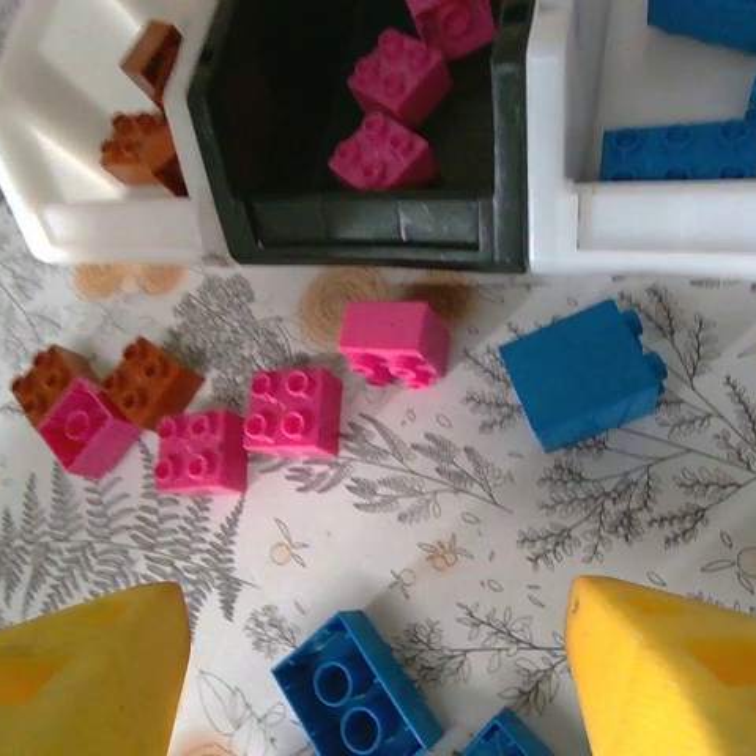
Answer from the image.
The side of the image the magenta brick at (202,455) must move toward to reach the blue lego at (580,370) is the right.
For the magenta brick at (202,455) versus the pink lego at (391,339) in the camera frame, the vertical direction is down.
If the pink lego at (391,339) were picked up and set down at the blue lego at (580,370), it would have traveled across the image to the right.
